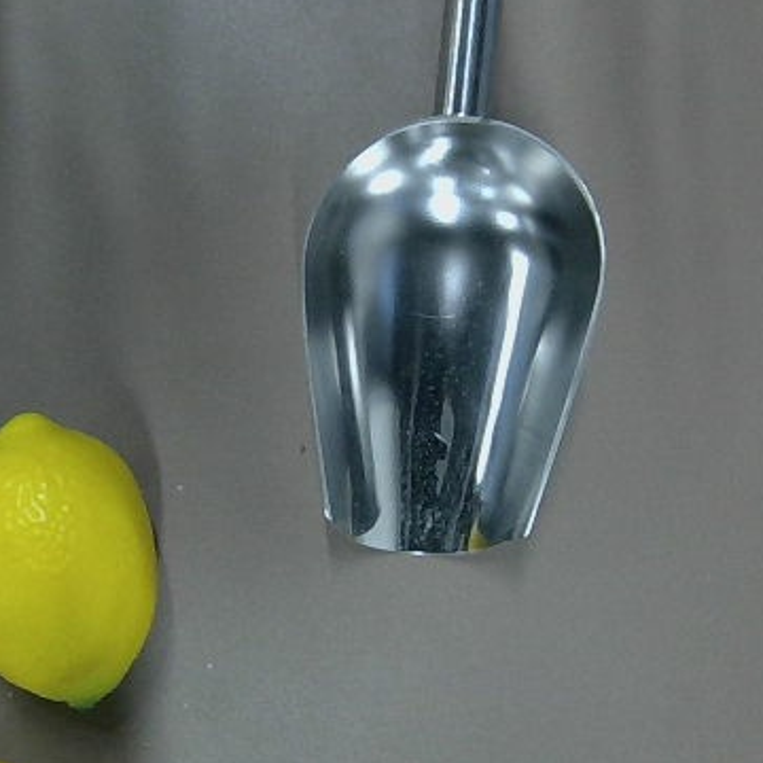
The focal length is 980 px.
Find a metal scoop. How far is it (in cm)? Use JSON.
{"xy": [456, 240], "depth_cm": 31.6}
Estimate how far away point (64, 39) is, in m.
0.351
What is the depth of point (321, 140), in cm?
35.3
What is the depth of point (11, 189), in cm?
34.9
